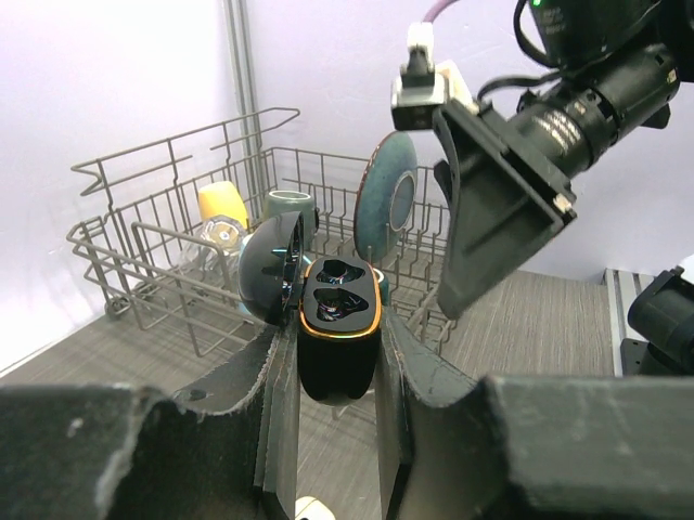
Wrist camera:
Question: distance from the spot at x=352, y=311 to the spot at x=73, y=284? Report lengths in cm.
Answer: 66.9cm

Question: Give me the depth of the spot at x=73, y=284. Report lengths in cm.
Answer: 63.9cm

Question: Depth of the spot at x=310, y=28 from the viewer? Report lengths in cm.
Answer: 78.3cm

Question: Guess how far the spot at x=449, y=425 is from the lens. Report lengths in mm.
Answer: 46mm

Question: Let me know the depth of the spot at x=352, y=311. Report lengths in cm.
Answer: 11.8cm

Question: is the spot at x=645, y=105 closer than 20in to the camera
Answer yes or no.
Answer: yes

